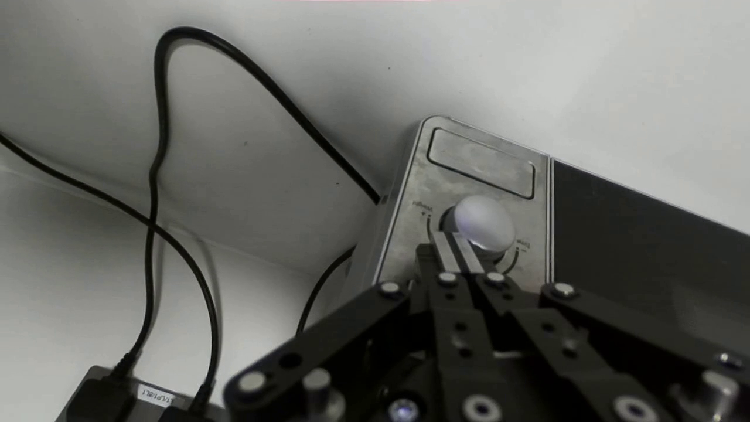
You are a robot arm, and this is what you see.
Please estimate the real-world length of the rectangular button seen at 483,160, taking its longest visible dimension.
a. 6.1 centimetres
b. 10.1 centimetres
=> a.
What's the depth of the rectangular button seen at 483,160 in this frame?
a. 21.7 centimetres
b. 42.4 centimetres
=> a.
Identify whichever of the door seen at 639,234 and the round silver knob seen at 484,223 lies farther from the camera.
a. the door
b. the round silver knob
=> a.
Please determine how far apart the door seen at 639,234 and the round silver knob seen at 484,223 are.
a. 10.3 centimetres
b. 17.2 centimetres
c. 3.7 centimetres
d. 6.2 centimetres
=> a.
